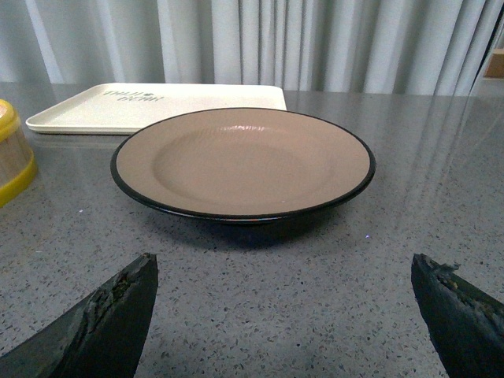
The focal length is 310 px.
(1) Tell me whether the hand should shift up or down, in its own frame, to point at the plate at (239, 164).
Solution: To aim directly at the plate at (239, 164), the end effector must shift, in its own frame, down.
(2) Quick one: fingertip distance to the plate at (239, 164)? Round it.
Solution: The distance separating the plate at (239, 164) from the fingertips is 0.23 meters.
